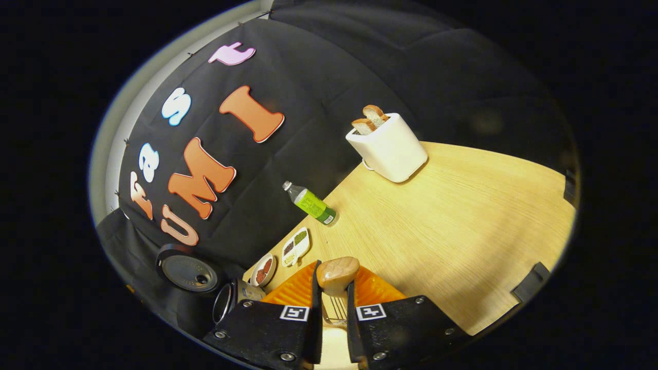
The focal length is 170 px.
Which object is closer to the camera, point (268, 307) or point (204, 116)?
point (268, 307)

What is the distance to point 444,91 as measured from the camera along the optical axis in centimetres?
40.2

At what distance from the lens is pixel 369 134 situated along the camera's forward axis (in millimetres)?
307

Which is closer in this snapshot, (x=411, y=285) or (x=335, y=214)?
(x=411, y=285)

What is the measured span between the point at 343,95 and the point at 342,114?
10.7cm

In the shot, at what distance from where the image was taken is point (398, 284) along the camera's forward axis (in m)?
0.20

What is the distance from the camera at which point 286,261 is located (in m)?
0.53

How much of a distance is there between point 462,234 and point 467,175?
0.435 ft

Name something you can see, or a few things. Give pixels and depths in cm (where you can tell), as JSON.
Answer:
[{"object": "wooden spoon", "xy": [337, 270], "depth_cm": 10.3}, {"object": "green bottle", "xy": [311, 204], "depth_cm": 46.5}, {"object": "table", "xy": [463, 232], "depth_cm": 17.8}, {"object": "open cooker lid", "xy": [189, 267]}, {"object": "small bowl", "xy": [264, 270]}, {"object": "white toaster", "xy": [387, 146], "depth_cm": 31.2}]

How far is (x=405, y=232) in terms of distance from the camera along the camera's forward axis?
0.28 meters

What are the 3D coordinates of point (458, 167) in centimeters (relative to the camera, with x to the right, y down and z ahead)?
(26.3, -5.0, 25.9)

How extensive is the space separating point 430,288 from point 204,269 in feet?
1.82

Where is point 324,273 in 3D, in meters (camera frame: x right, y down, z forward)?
(-0.004, 0.068, 0.102)

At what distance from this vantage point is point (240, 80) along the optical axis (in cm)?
49.1

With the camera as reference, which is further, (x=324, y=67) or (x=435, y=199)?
(x=324, y=67)

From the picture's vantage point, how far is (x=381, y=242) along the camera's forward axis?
30.7 centimetres

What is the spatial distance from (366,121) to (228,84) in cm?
67.8

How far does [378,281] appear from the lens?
3.87 inches
